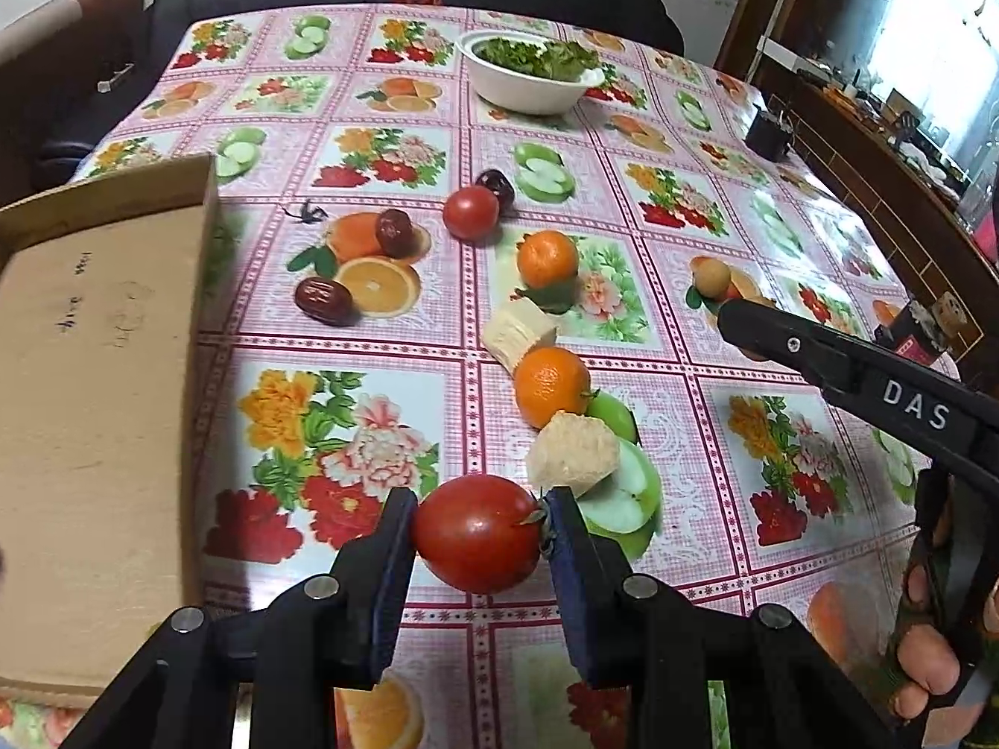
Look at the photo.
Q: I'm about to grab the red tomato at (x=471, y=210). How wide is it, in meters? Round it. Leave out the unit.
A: 0.03
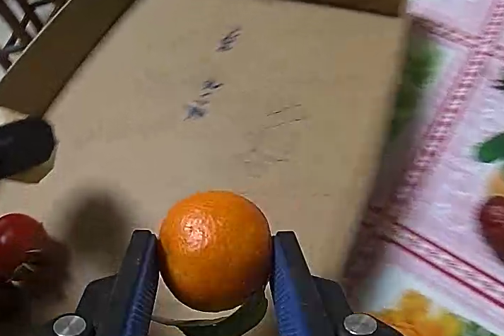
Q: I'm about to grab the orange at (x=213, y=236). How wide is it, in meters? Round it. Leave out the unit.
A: 0.03
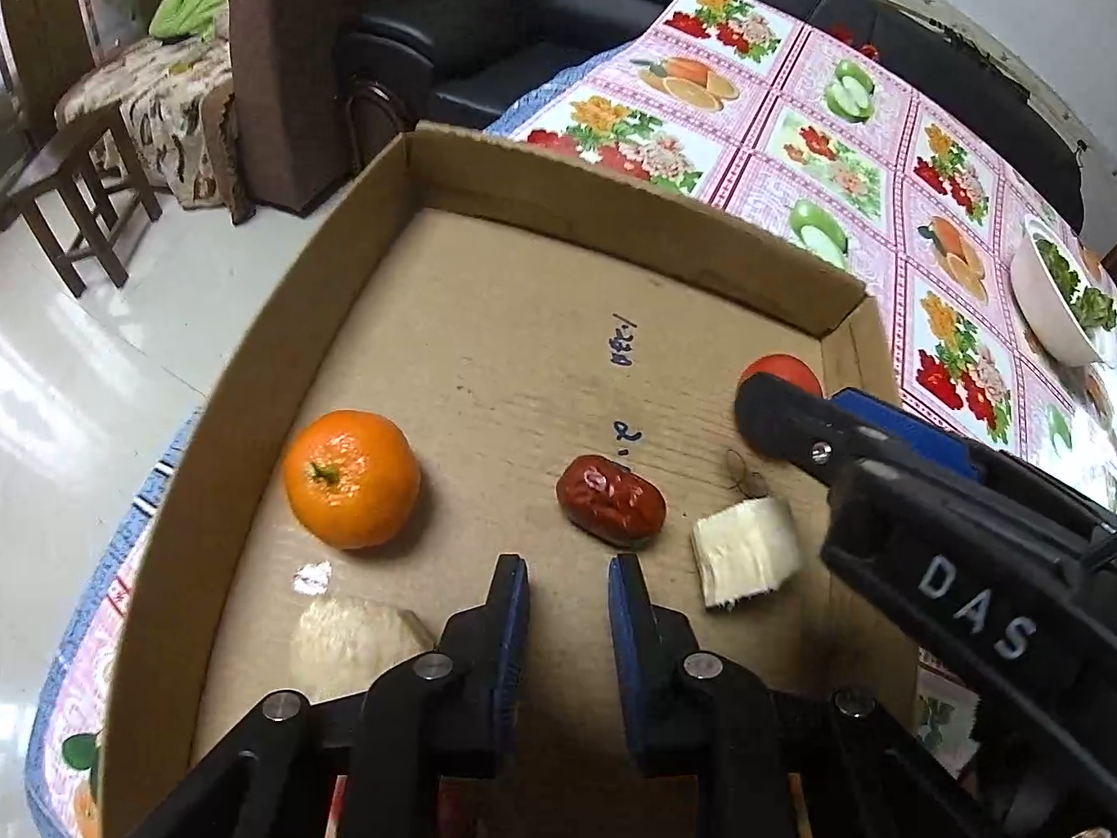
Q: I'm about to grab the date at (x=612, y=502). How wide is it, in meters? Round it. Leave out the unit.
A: 0.02
